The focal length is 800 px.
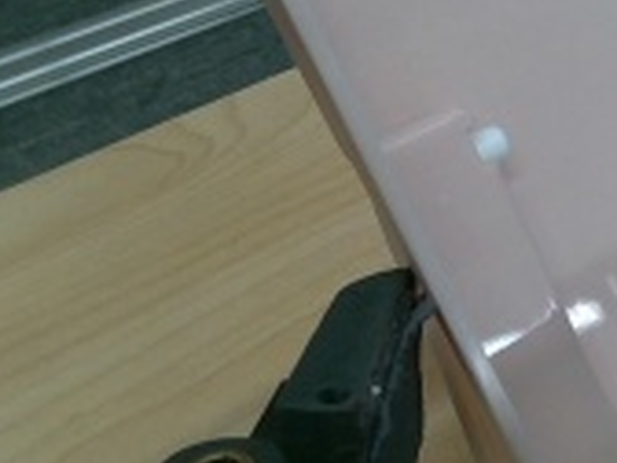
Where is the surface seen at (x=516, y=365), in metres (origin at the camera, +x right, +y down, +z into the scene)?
(0.030, 0.020, 0.113)

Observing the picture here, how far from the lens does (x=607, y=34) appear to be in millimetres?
141

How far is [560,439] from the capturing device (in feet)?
0.37

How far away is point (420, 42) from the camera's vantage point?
0.400ft

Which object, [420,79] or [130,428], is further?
[130,428]

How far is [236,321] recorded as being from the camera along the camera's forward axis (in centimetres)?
27.0

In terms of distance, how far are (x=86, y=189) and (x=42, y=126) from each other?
33.35 inches

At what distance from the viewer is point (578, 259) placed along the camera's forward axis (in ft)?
0.43

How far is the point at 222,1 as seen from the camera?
119.2cm

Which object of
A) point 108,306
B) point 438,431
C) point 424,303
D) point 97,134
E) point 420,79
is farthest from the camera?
point 97,134

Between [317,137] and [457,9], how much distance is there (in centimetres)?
18.4

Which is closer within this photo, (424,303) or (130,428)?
(424,303)

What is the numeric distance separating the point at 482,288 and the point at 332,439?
4.6 cm

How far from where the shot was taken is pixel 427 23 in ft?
0.41

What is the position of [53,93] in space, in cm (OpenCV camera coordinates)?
(-31.3, -17.3, 113.2)

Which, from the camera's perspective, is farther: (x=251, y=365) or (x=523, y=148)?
(x=251, y=365)

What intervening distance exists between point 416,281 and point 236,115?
227 mm

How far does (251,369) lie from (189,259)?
47 millimetres

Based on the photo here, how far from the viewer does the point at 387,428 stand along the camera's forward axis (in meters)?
0.08

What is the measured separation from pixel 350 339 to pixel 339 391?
0.035 feet

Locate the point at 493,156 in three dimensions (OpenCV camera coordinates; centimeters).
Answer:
(2.8, -1.2, 12.1)

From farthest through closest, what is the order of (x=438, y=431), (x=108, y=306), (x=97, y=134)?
(x=97, y=134) > (x=108, y=306) > (x=438, y=431)

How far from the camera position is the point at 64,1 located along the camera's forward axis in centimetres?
121.0
